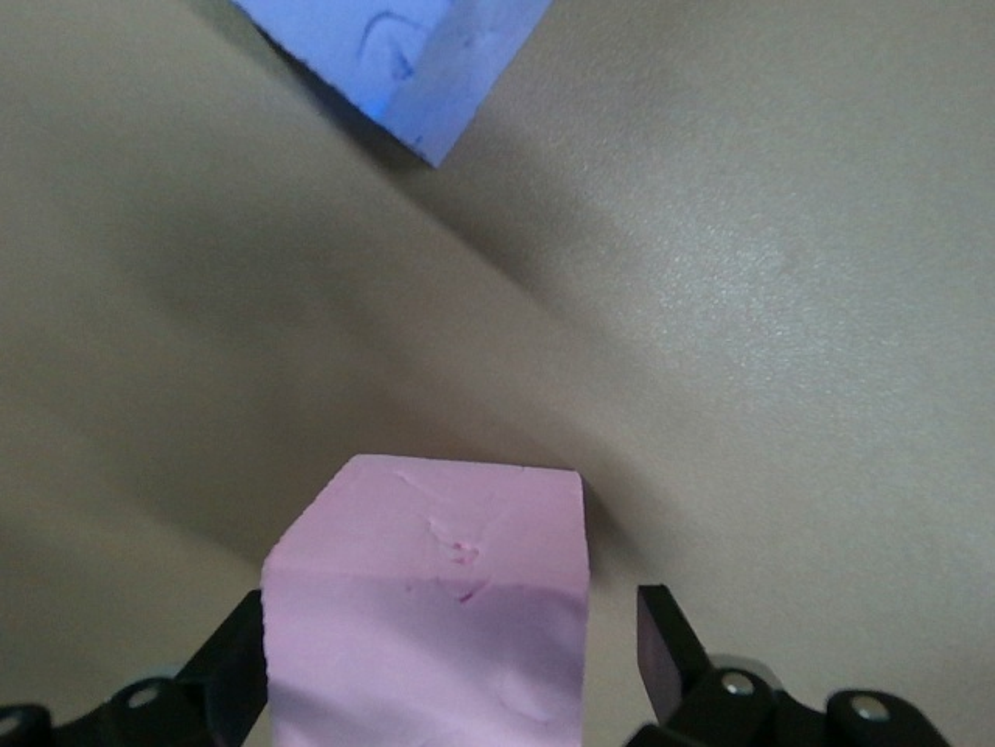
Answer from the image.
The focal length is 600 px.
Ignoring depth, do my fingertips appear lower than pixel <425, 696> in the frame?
no
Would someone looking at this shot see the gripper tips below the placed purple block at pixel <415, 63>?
yes
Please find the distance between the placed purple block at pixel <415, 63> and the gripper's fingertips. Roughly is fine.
5 in
